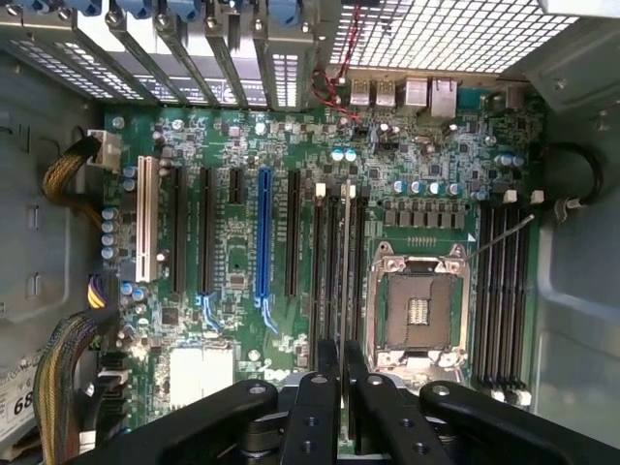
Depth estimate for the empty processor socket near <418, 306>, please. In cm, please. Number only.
28.3

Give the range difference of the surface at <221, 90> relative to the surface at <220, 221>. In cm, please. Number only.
-3.7

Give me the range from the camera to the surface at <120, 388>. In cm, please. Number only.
27.0

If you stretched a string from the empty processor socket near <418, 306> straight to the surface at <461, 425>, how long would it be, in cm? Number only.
19.5

